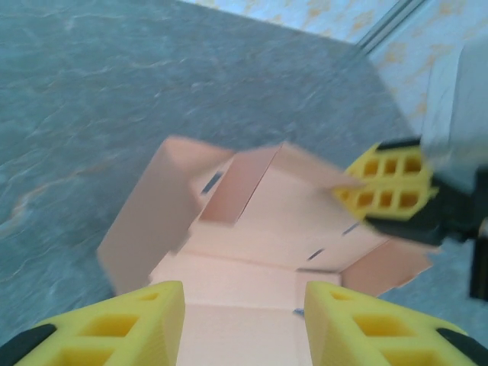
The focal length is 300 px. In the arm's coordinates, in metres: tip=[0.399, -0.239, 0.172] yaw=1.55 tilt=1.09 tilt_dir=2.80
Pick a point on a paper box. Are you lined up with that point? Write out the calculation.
Paper box: pixel (258, 206)
Spot straight below the gripper: (130, 333)
Offset right in the image ≈ 0.052 m
Offset up in the image ≈ 0.074 m
Image right, in the arm's axes = (cos(yaw), sin(yaw)) = (cos(1.55), sin(1.55)) = (0.021, 1.000)
Image up, in the arm's axes = (-sin(yaw), cos(yaw)) = (-1.000, 0.021)
Move = offset right × image right + offset up × image up = 0.052 × (0.021, 1.000) + 0.074 × (-1.000, 0.021) = (-0.073, 0.054) m
Target = tip + move = (0.399, -0.239) + (-0.073, 0.054) = (0.326, -0.185) m
Distance to move = √((-0.073)² + 0.054²) = 0.091 m
Lined up (within 0.02 m)? 0.091 ≥ 0.02, so no
